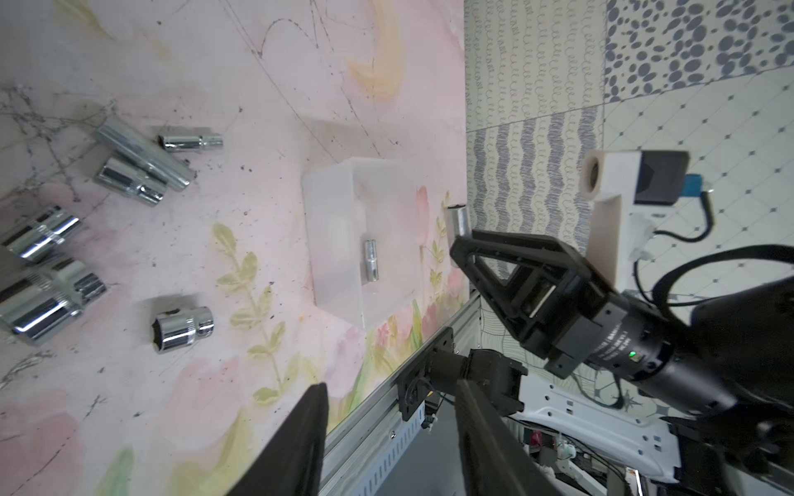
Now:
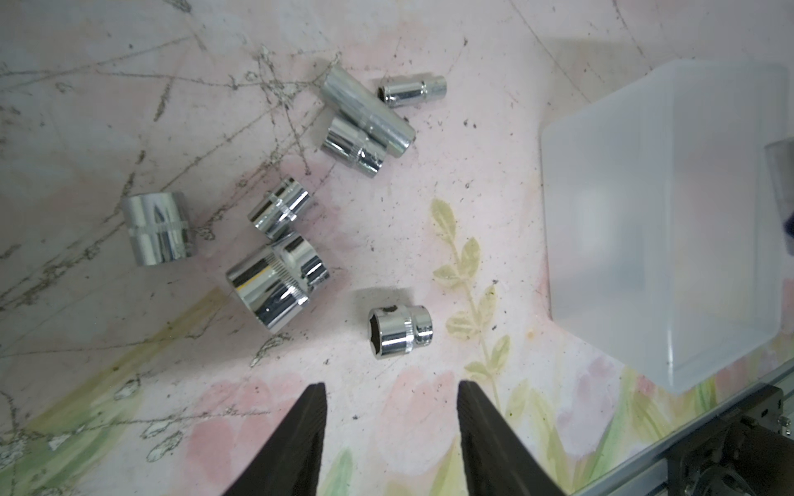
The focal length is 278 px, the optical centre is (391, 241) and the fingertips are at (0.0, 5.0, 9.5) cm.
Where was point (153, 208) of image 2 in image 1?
out of view
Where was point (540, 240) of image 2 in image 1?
[306, 251]
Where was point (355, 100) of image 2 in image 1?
[134, 145]
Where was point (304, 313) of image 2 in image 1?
[71, 329]
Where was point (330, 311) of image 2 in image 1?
[105, 323]
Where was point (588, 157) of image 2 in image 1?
[326, 200]
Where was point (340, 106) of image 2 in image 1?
[117, 148]
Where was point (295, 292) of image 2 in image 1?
[68, 304]
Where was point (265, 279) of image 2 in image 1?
[30, 297]
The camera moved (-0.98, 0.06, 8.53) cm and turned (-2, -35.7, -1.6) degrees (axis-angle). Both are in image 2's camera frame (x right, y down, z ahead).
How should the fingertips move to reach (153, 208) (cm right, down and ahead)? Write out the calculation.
Match in image 1: out of view, so can't triangulate
Depth by eye ≈ 10.6 cm
Right of the camera = (x − centre x) × depth / focal length = (153 − 391) × 10.6 / 278 = -9.1 cm
Down from the camera = (y − centre y) × depth / focal length = (208 − 241) × 10.6 / 278 = -1.3 cm
Offset = (right, down, depth) − fingertips = (-9.1, -1.3, 10.6) − (0.0, 5.0, 9.5) = (-9.1, -6.3, 1.1) cm
Is that point where the fingertips would close? no
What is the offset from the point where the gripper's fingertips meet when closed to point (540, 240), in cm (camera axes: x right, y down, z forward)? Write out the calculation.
Match in image 1: (306, 251)
Lens distortion: small
With the camera's turn undone = (306, 251) rotated by (2, 35.7, 1.6) degrees = (485, 241)
Parallax in x = 485 − 540 = -55 px
Pixels from centre = 485 − 391 = 94 px
Depth = (focal length × move right − pixels from centre × move ahead) / parallax = (278 × (-0.98) − 94 × 8.53) / (-55) = (-272.44 − 801.82) / (-55) = -1074.26 / (-55) = 19.5 cm
Right of the camera = (x − centre x) × depth / focal length = (540 − 391) × 19.5 / 278 = 10.5 cm
Down from the camera = (y − centre y) × depth / focal length = (240 − 241) × 19.5 / 278 = -0.1 cm
Offset = (right, down, depth) − fingertips = (10.5, -0.1, 19.5) − (0.0, 5.0, 9.5) = (10.5, -5.1, 10.0) cm
Is that point where the fingertips would close? no
